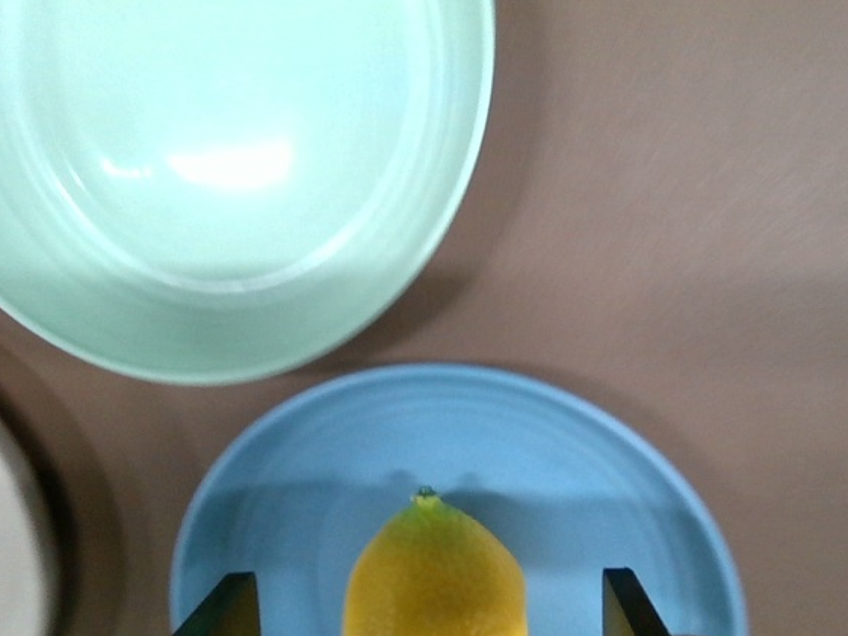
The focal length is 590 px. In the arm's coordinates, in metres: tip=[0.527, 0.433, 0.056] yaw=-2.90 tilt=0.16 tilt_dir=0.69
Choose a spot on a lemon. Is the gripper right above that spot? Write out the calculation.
Lemon: at (434, 618)
Spot straight below the gripper: (435, 569)
Gap right in the picture ≈ 0.002 m
Gap up in the picture ≈ -0.010 m
Picture right, in the arm's axes = (cos(yaw), sin(yaw)) = (cos(-2.90), sin(-2.90)) = (-0.971, -0.239)
Picture up, in the arm's axes = (-sin(yaw), cos(yaw)) = (0.239, -0.971)
Move = gap right · picture right + gap up · picture up = 0.002 · (-0.971, -0.239) + (-0.010) · (0.239, -0.971) = (-0.004, 0.009) m
Target = tip + move = (0.527, 0.433) + (-0.004, 0.009) = (0.523, 0.442) m
Distance to move = √((-0.004)² + 0.009²) = 0.010 m
Lined up (within 0.02 m)? 0.010 < 0.02, so yes
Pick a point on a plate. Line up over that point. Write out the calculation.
Plate: at (579, 497)
Spot straight below the gripper: (435, 569)
Gap right in the picture ≈ 0.042 m
Gap up in the picture ≈ 0.008 m
Picture right, in the arm's axes = (cos(yaw), sin(yaw)) = (cos(-2.90), sin(-2.90)) = (-0.971, -0.239)
Picture up, in the arm's axes = (-sin(yaw), cos(yaw)) = (0.239, -0.971)
Move = gap right · picture right + gap up · picture up = 0.042 · (-0.971, -0.239) + 0.008 · (0.239, -0.971) = (-0.039, -0.018) m
Target = tip + move = (0.527, 0.433) + (-0.039, -0.018) = (0.488, 0.415) m
Distance to move = √((-0.039)² + (-0.018)²) = 0.043 m
Already lined up (within 0.02 m)? 0.043 ≥ 0.02, so no
